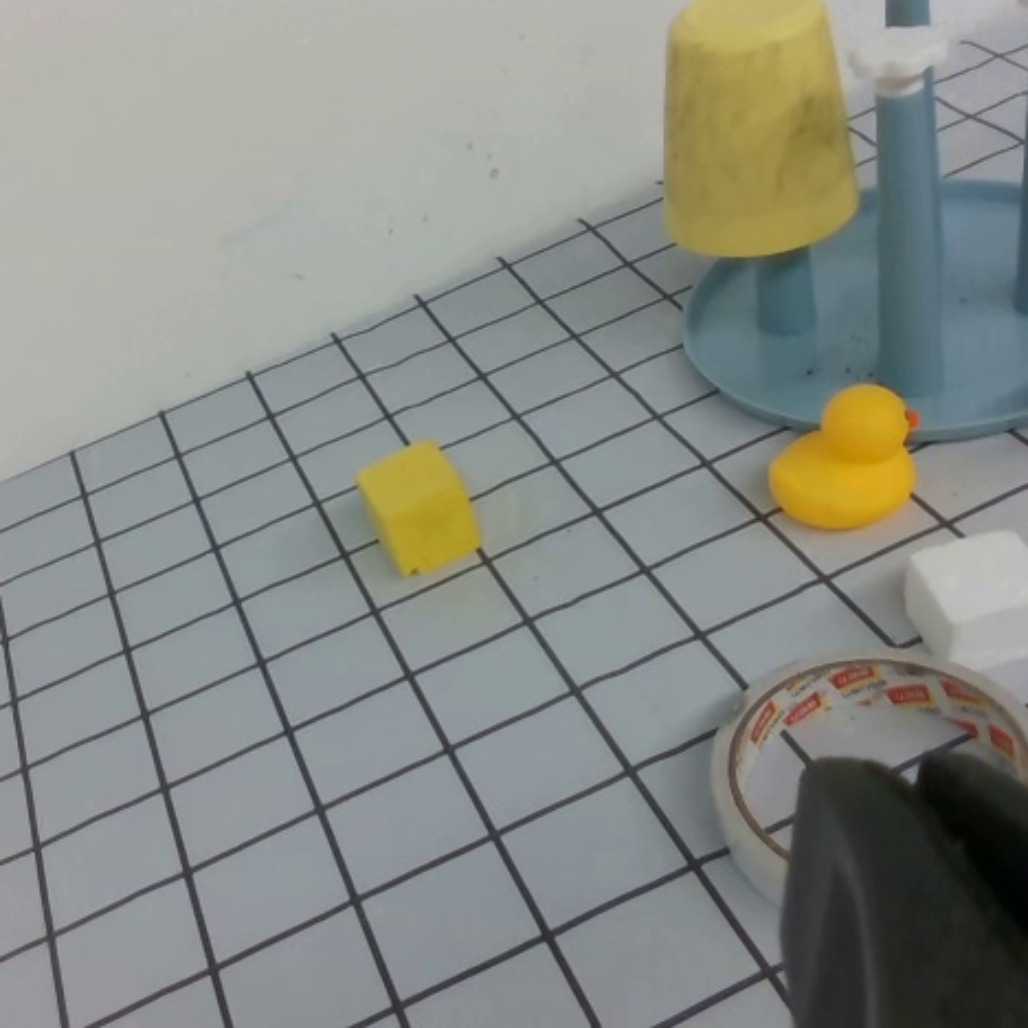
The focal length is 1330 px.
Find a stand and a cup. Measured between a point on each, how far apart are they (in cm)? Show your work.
Stand: pixel (910, 348), depth ≈ 52.0 cm
Cup: pixel (754, 117), depth ≈ 50.9 cm
Difference in the image plane ≈ 10.7 cm
Depth difference = 52.0 - 50.9 = 1.1 cm
Total distance = √(difference in the image plane² + depth difference²) = √(10.7² + 1.1²) = 10.8 cm
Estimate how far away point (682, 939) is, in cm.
38.1
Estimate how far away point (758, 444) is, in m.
0.54
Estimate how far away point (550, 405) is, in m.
0.60
